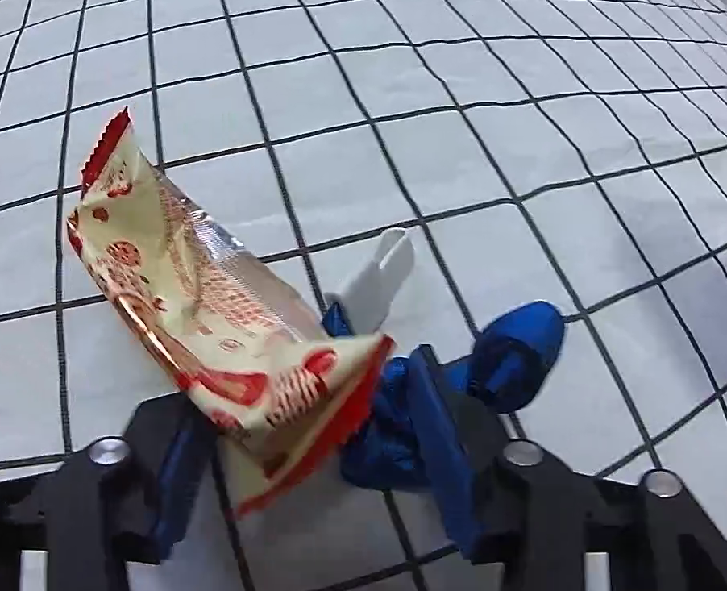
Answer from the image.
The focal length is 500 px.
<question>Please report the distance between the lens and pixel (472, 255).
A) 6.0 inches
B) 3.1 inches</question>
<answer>A</answer>
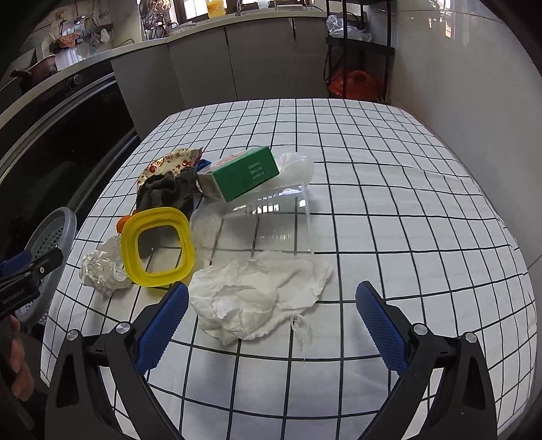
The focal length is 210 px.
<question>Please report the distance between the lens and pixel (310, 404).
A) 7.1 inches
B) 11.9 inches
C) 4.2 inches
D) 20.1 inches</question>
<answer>C</answer>
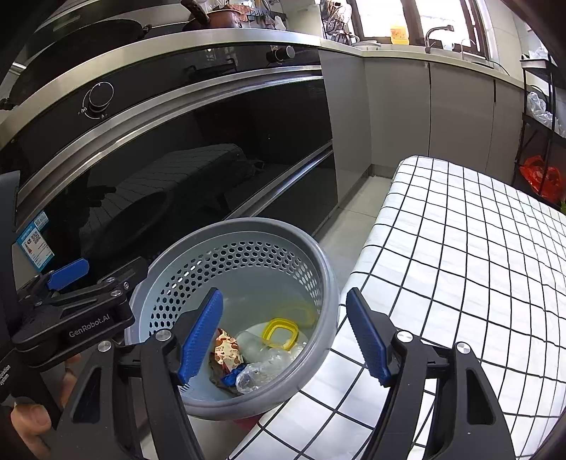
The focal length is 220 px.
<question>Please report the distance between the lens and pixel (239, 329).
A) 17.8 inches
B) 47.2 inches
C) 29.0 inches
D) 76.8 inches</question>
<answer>A</answer>
